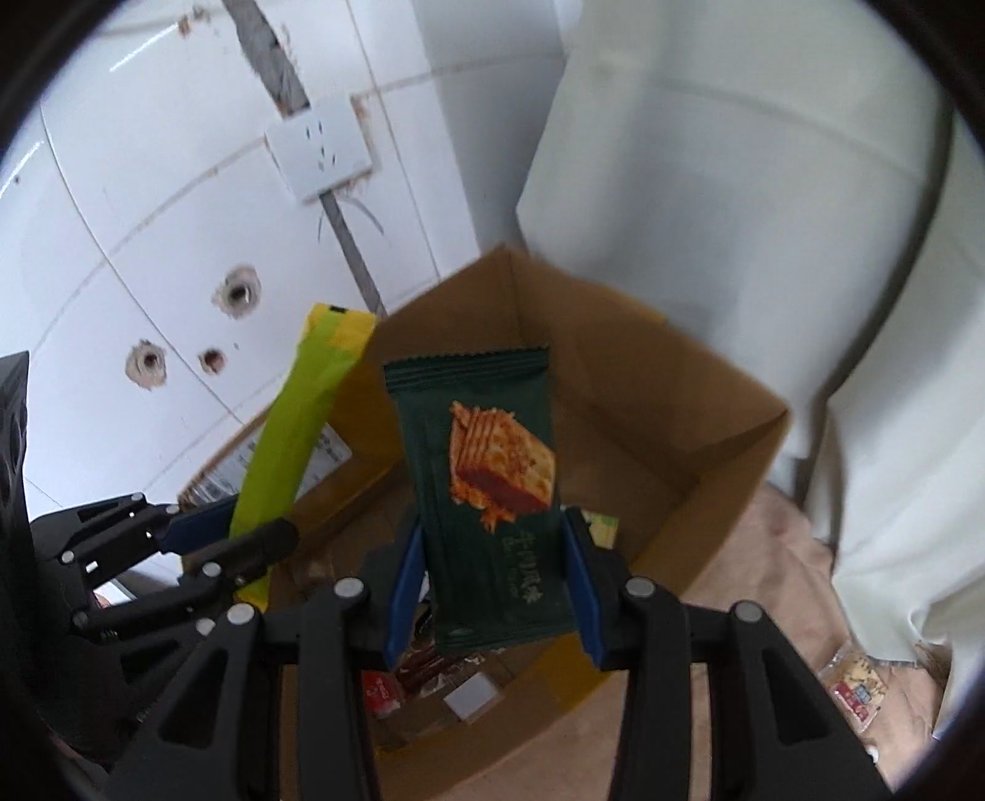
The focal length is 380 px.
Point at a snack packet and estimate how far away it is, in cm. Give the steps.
Location: (473, 415)
Endpoints: (419, 507), (557, 494)
Apparent size = √((557 − 419)² + (507 − 494)²) = 139 px
True size ≈ 3.9 cm
Distance from the camera = focal length × true size ÷ apparent size = 380 × 3.9 ÷ 139 = 10.7 cm
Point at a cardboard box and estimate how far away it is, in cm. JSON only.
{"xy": [668, 440], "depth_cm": 25.7}
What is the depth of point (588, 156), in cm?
14.1
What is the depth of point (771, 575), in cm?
23.2
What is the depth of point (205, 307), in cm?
27.5
